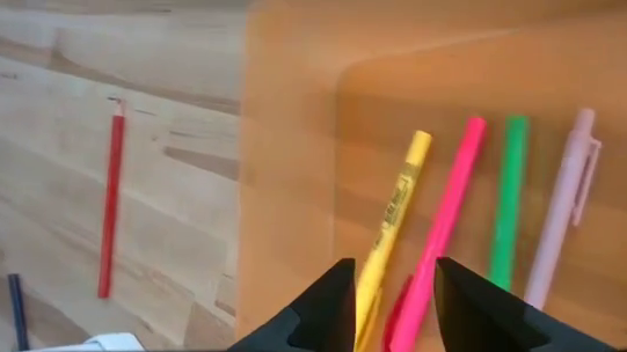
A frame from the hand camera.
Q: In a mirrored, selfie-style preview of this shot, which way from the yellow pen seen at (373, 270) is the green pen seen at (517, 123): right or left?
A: left
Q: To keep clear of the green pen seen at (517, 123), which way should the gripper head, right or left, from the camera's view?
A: left
